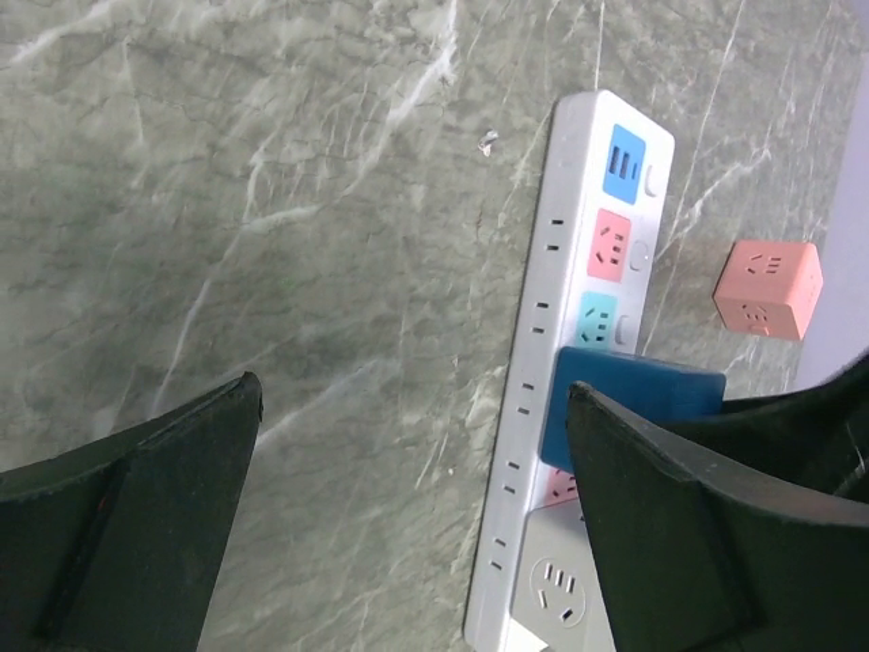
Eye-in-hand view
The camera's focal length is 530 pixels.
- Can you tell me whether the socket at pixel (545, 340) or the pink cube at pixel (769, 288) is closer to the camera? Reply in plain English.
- Comparing the socket at pixel (545, 340) and the pink cube at pixel (769, 288), the smaller distance from the camera belongs to the socket.
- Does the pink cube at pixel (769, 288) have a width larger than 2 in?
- Yes
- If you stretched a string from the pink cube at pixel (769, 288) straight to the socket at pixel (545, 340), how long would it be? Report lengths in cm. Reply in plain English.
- The socket at pixel (545, 340) lies at a distance from the pink cube at pixel (769, 288) of about 26 cm.
